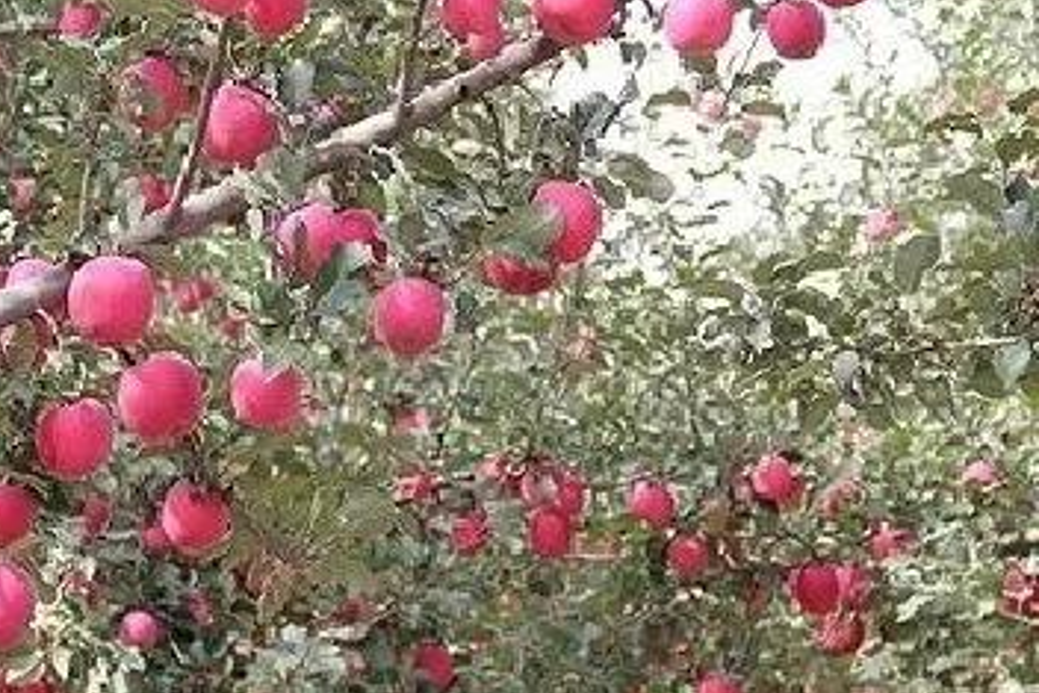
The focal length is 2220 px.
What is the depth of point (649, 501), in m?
5.664
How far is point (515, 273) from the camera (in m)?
2.594
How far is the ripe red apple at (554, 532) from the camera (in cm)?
536.3
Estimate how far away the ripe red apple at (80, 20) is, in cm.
350.8
